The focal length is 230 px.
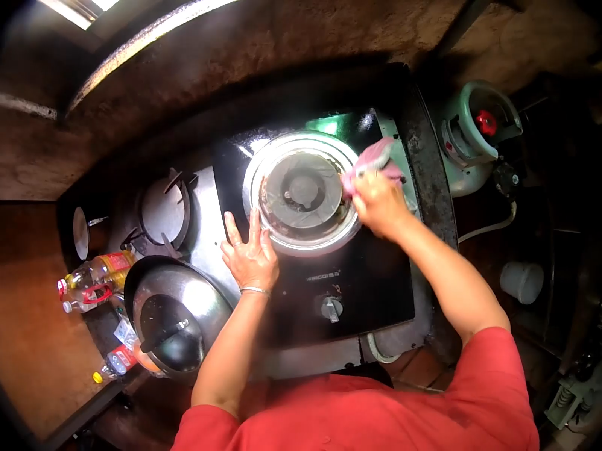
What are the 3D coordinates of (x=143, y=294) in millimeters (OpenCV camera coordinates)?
(-367, 160, 431)

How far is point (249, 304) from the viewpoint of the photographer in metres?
0.38

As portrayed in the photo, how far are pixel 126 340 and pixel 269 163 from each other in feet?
2.25

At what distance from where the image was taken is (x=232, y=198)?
1.416ft

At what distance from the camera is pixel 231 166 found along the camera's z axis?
16.82 inches

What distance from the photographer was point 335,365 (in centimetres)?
52.3

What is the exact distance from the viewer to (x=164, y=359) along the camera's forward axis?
1.462 ft

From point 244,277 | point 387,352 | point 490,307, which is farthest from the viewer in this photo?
point 387,352

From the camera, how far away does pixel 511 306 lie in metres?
1.02

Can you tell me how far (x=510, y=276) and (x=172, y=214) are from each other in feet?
5.09

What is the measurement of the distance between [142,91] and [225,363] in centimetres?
45.0

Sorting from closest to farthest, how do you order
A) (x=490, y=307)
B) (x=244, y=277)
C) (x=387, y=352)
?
(x=490, y=307)
(x=244, y=277)
(x=387, y=352)

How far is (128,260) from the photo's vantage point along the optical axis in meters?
0.52

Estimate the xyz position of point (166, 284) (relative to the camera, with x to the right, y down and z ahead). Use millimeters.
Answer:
(-292, 127, 431)

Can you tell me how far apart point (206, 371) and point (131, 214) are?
0.50 metres

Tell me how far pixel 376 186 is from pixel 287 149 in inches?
7.22

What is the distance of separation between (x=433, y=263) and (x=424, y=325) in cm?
31.9

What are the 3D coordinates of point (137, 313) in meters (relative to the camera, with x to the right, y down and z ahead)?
(-0.398, 0.212, 0.429)

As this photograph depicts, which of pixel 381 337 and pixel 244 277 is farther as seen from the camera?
pixel 381 337

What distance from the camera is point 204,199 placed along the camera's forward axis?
0.53 m

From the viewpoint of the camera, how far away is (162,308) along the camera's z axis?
0.42 meters

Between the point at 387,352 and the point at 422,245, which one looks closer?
the point at 422,245

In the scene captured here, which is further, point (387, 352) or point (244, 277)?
point (387, 352)
